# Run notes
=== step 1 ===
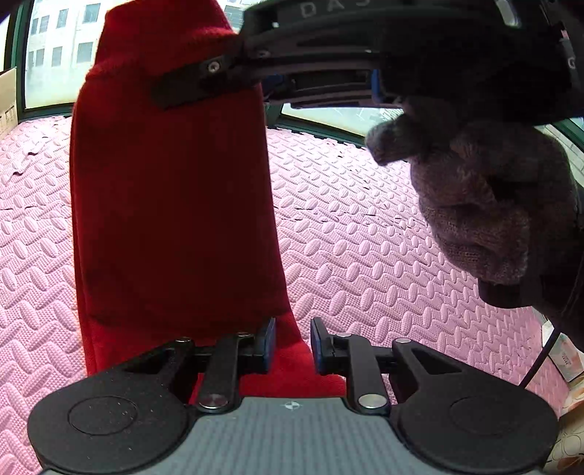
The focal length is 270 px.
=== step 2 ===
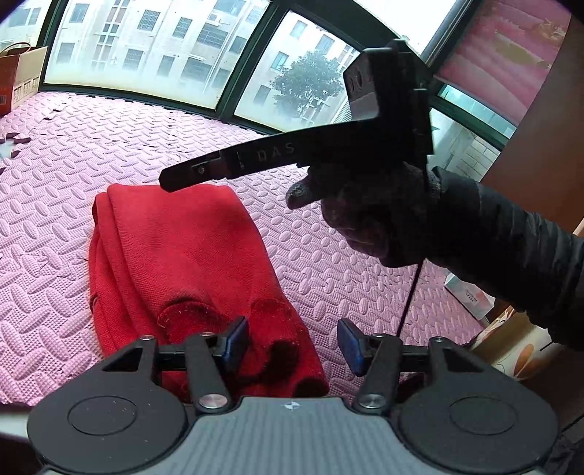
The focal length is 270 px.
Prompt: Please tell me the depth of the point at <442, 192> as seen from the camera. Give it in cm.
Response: 21 cm

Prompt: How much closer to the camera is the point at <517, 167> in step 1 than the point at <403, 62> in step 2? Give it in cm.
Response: 8 cm

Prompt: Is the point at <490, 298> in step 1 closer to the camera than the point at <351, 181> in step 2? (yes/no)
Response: Yes

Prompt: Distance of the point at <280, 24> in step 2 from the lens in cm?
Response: 59 cm

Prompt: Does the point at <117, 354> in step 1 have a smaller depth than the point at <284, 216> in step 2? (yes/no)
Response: Yes

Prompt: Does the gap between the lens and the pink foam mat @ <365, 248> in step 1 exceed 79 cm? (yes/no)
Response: No

